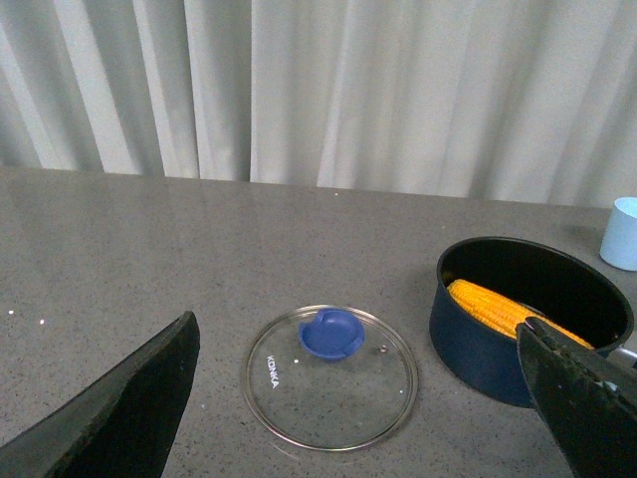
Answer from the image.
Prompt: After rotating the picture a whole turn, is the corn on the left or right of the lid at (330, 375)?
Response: Right.

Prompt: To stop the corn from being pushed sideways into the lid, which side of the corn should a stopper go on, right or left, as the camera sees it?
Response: Left.

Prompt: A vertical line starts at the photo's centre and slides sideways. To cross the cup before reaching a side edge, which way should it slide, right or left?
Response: Right.

